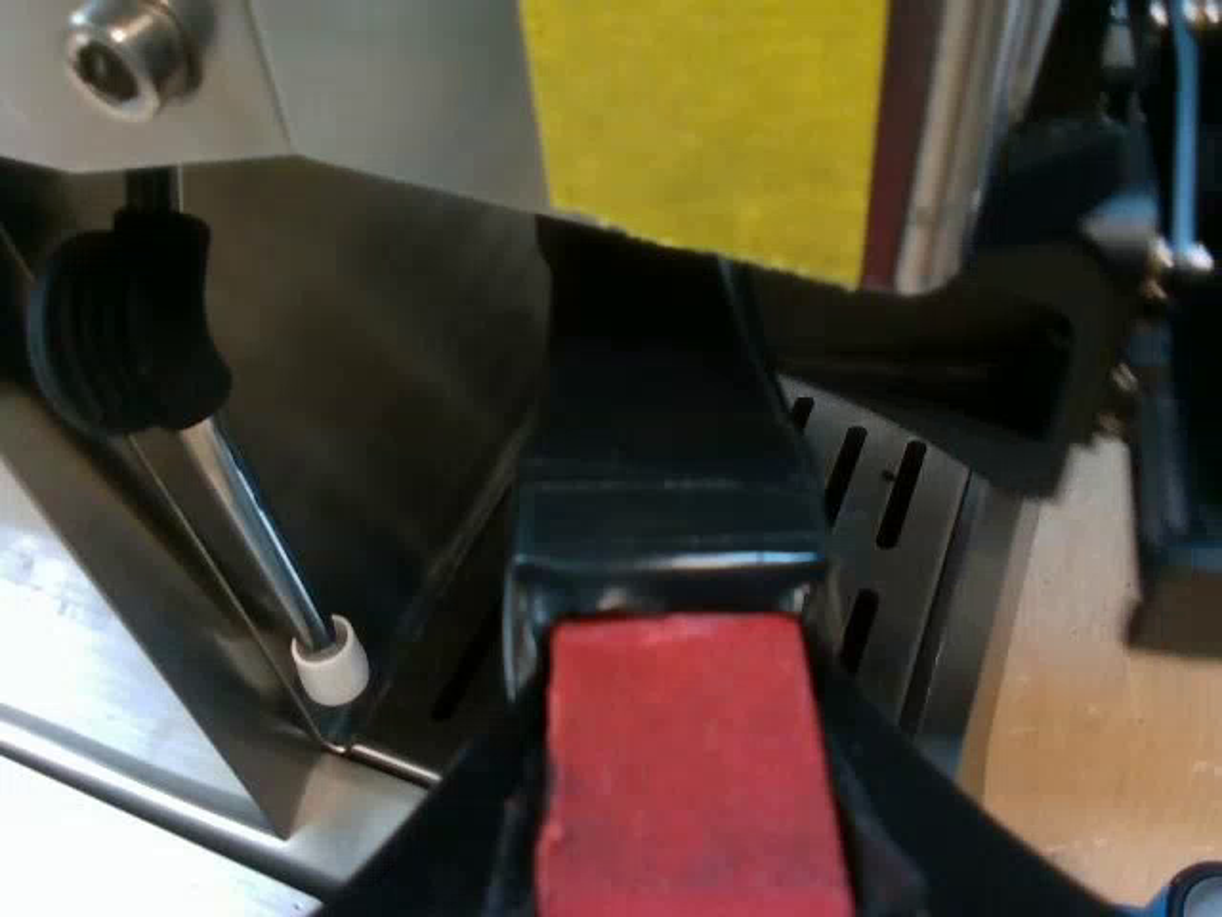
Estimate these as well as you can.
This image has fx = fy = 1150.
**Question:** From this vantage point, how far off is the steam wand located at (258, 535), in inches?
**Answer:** Looks like 7.6 in.

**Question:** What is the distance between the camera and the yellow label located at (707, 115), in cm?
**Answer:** Approximately 7.9 cm.

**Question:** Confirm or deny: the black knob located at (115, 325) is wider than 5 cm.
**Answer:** No

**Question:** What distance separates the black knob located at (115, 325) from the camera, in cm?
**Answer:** The camera is 14.8 cm from the black knob located at (115, 325).

